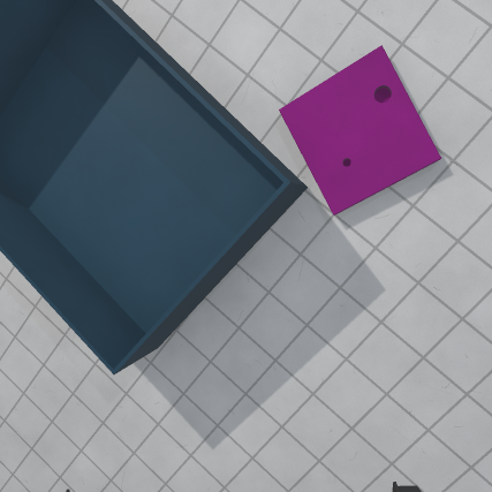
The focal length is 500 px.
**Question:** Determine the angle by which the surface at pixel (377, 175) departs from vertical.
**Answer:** Around 90 deg.

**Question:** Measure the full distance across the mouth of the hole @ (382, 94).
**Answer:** Around 1.1 cm.

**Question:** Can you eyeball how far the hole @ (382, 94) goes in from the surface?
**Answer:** Around 0.7 cm.

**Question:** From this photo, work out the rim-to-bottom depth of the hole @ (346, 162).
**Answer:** Around 0.8 cm.

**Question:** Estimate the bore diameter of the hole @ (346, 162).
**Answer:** Around 0.5 cm.

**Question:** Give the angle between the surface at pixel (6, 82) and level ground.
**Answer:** Around 90 deg.

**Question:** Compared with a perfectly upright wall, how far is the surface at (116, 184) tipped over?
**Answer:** Around 90 deg.

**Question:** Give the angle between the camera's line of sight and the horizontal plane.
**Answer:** Around 74 deg.

